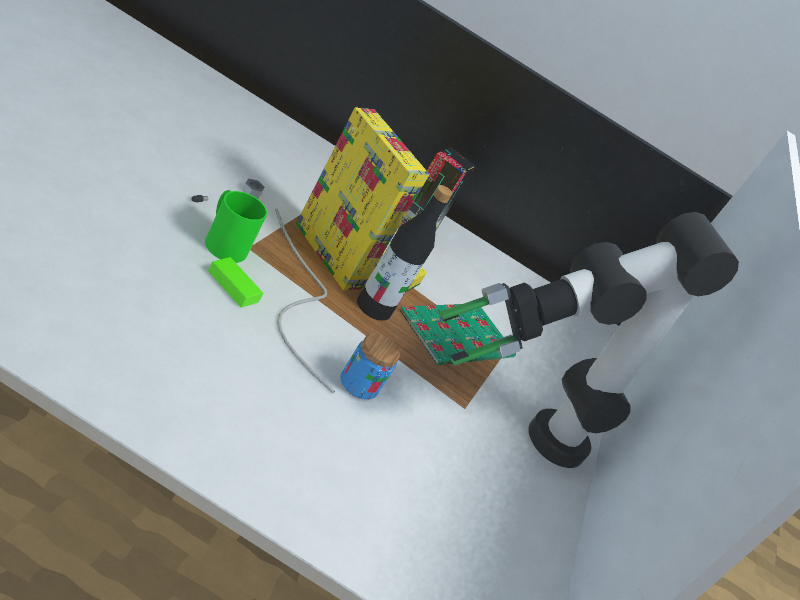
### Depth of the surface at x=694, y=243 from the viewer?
~1.52 metres

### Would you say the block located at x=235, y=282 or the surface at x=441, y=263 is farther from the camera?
The surface at x=441, y=263

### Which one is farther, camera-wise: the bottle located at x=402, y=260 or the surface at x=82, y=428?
The bottle located at x=402, y=260

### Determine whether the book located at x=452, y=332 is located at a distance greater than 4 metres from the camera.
Nope

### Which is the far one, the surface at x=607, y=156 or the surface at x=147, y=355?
The surface at x=607, y=156

